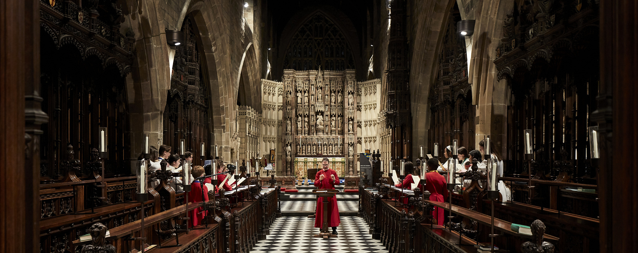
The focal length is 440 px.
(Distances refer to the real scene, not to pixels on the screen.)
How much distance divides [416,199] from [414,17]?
36.2 ft

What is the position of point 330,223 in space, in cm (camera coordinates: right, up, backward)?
(24, -206, -937)

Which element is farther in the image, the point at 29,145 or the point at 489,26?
the point at 489,26

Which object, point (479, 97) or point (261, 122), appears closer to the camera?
point (479, 97)

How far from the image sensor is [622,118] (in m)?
1.74

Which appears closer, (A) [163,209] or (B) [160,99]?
(A) [163,209]

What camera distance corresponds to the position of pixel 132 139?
9.56 m

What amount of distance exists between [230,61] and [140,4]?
7.43 metres

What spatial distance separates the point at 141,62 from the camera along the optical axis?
9.37 m

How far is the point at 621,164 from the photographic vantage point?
175 centimetres

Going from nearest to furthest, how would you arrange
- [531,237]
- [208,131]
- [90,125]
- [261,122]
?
[531,237], [90,125], [208,131], [261,122]

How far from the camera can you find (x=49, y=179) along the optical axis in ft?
21.8

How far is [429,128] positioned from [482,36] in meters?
6.21

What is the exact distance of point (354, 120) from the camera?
77.9ft

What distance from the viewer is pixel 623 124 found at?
1743 millimetres

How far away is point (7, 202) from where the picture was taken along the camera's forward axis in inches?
65.4

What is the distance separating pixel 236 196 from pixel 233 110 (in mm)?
9223

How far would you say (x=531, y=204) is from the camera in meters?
5.79

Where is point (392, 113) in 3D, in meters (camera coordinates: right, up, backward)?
(2.60, 0.46, -15.53)

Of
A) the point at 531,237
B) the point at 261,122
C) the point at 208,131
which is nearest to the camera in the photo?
the point at 531,237

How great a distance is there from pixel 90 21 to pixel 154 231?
12.8 feet

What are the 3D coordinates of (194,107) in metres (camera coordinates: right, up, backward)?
(-3.83, 0.59, -13.52)

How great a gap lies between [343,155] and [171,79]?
13957mm
